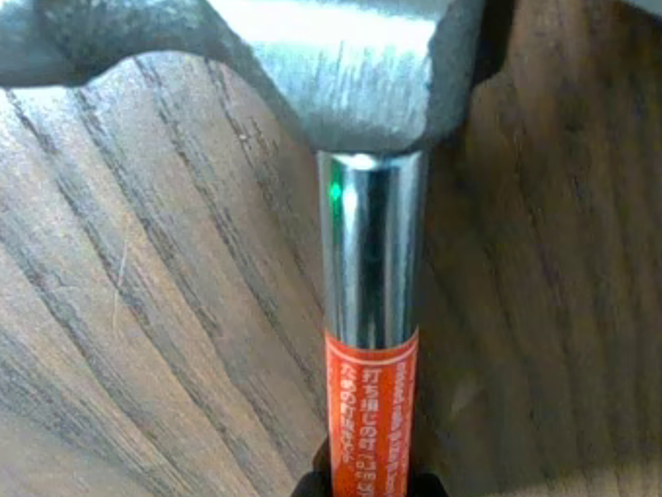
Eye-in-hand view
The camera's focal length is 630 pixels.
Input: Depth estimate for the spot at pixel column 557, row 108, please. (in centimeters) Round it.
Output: 6 cm.
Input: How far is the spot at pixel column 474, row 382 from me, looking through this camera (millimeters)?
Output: 81 mm.
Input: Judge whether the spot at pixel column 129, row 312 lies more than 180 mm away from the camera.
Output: Nope.
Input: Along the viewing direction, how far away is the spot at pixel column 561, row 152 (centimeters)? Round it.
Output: 6 cm.
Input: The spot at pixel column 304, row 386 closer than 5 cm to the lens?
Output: Nope.
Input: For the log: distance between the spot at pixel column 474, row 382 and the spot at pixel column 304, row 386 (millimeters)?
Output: 22 mm.
